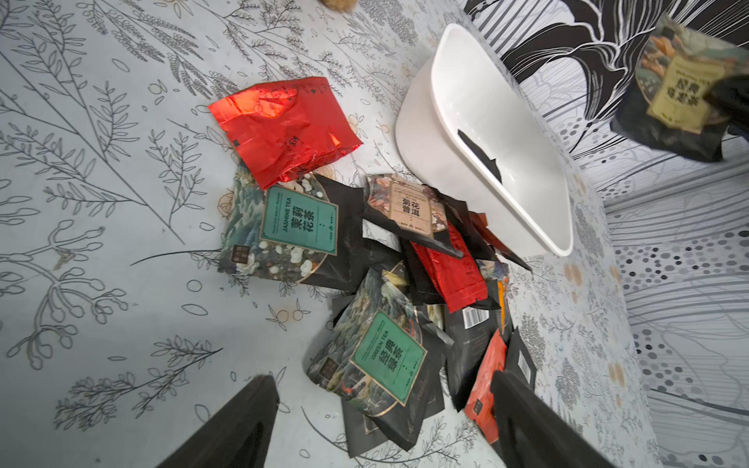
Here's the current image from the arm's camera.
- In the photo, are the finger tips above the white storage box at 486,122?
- No.
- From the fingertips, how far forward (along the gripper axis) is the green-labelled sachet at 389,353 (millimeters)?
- Still 62 millimetres.
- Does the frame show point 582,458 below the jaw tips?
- Yes.
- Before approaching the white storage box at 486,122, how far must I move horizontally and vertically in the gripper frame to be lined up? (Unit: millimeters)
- Aligning the claw with the white storage box at 486,122 in the end effector's frame takes 142 millimetres right and 56 millimetres up.
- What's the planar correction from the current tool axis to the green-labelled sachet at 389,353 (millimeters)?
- Move the gripper 7 millimetres right and 57 millimetres down.
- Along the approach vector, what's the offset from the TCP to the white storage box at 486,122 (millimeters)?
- About 309 millimetres, forward only.
